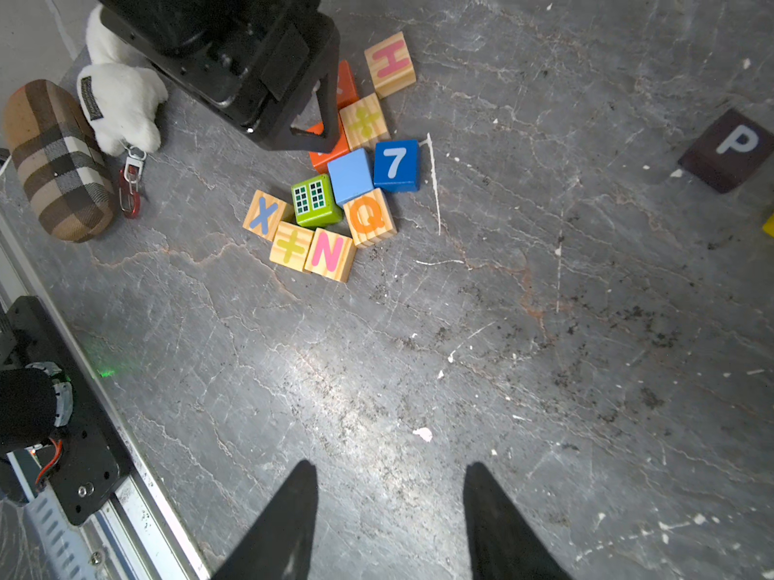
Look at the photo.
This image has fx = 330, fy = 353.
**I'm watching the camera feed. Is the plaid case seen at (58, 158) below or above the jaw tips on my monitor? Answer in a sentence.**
The plaid case seen at (58, 158) appears above the jaw tips in the image.

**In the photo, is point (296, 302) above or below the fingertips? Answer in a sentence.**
In the photo, point (296, 302) is above the fingertips.

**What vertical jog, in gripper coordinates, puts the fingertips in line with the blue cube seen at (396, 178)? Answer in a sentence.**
The gripper's vertical error to the blue cube seen at (396, 178), expressed in its own frame, is 5.3 cm up.

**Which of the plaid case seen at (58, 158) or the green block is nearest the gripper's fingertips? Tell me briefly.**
the green block

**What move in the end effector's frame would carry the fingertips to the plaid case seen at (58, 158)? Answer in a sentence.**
You'd move 29.0 cm left, 5.8 cm up and 23.1 cm forward.

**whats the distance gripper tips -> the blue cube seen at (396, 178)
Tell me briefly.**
Roughly 17.5 cm.

